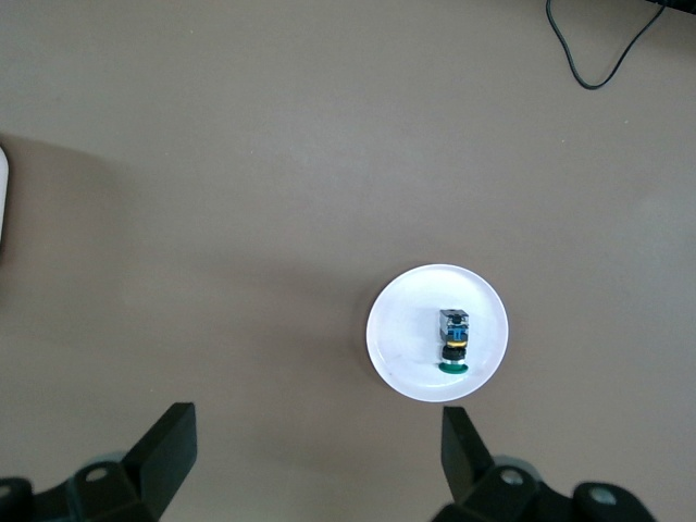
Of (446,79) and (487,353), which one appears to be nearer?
(446,79)

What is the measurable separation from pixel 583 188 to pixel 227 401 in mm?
553

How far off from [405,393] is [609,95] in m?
0.467

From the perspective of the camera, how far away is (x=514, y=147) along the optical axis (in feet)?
1.768

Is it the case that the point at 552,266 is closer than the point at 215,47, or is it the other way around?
the point at 215,47

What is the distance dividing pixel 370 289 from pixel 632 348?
0.370 m

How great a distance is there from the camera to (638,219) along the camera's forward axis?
552 mm

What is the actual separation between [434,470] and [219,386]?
12.70 inches

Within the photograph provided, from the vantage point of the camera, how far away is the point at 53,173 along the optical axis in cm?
53.6

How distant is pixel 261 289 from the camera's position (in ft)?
1.828

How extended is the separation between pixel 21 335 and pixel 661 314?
0.867 meters

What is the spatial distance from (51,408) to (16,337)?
0.351 ft

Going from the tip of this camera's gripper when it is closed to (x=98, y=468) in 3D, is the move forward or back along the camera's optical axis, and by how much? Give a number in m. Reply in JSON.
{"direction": "back", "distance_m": 0.055}

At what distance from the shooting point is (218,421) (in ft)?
1.894

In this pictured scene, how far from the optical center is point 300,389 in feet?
1.882

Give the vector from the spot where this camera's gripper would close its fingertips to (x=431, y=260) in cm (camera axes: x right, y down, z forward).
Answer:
(11.7, -6.3, 39.2)

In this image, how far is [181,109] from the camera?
20.81 inches

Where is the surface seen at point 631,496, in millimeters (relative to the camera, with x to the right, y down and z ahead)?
(66, 55, 97)

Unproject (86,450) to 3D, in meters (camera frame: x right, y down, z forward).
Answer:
(-0.368, 0.262, 0.580)

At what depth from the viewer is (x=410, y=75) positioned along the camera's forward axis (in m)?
0.527

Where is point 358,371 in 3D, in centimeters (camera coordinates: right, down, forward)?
(1.0, 14.7, 57.2)

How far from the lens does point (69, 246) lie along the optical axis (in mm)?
547

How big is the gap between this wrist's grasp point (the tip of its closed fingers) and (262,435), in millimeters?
467

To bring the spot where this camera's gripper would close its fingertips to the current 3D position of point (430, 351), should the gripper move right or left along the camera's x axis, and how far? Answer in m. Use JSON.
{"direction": "right", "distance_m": 0.117}
